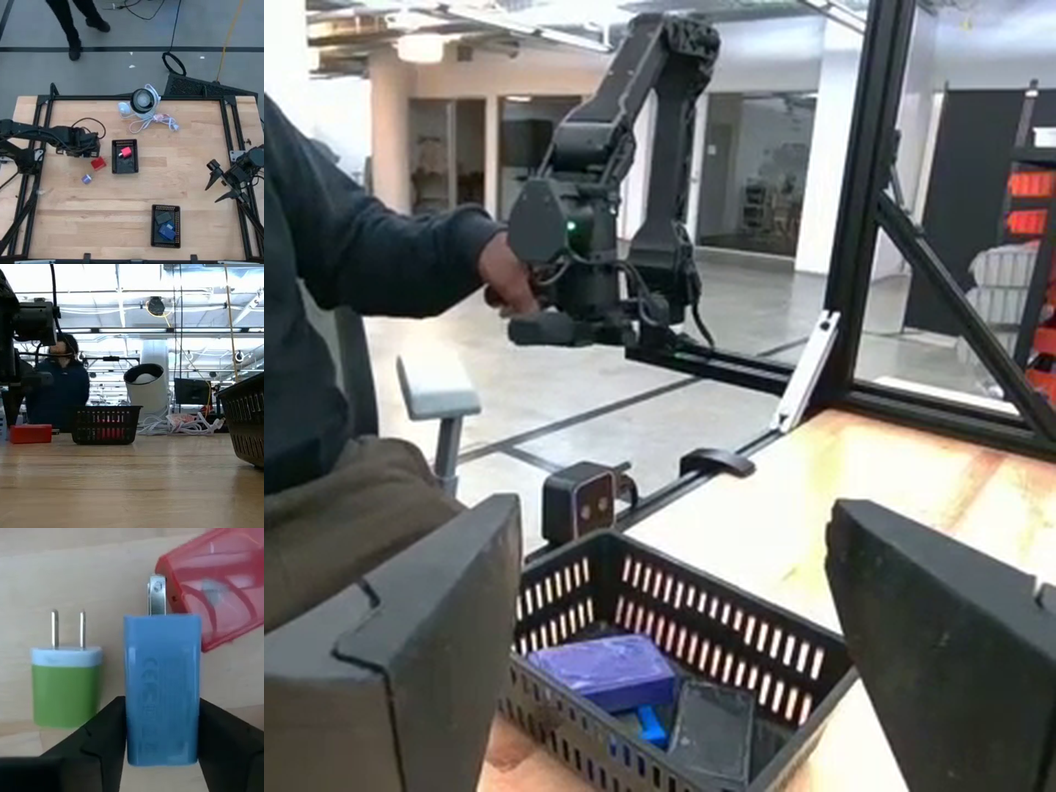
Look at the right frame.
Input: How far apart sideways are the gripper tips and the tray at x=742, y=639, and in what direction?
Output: Right: 57mm
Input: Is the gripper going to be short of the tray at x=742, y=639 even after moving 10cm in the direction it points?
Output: Yes
